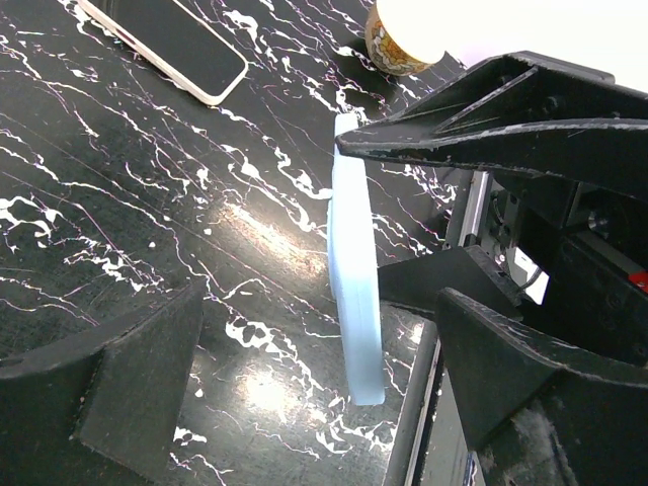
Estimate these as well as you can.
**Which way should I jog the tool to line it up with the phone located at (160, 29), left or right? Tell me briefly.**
Looks like left.

